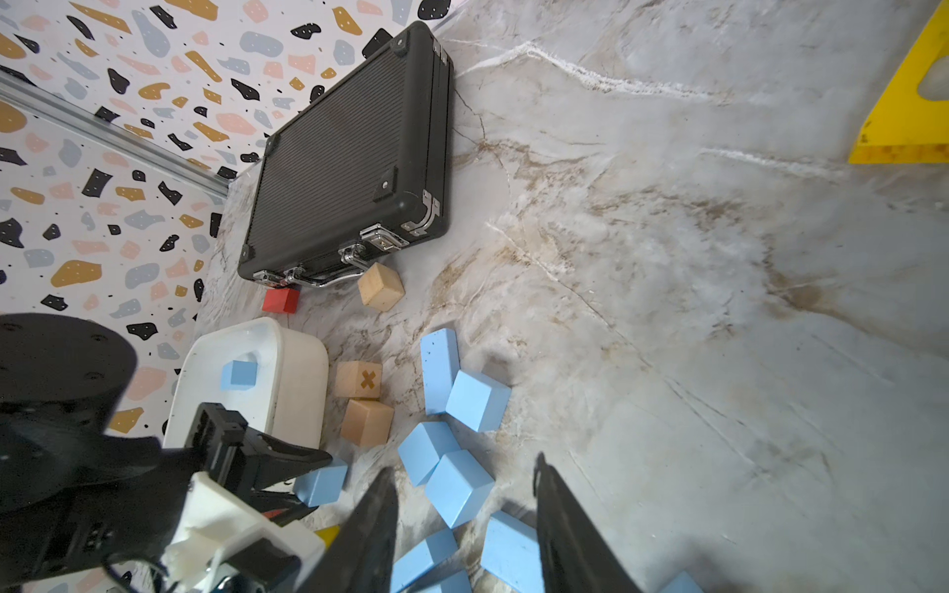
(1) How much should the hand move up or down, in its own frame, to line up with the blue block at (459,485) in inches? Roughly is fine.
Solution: 4 in down relative to the gripper axis.
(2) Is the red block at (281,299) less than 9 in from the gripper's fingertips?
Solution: no
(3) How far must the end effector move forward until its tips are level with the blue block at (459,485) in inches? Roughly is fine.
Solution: 3 in forward.
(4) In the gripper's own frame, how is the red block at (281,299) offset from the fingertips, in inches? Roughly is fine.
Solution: It's 10 in left, 4 in down and 13 in forward in the gripper's frame.
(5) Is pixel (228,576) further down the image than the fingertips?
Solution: Yes.
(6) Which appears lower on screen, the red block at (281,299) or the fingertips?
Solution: In the picture, the fingertips appear lower than the red block at (281,299).
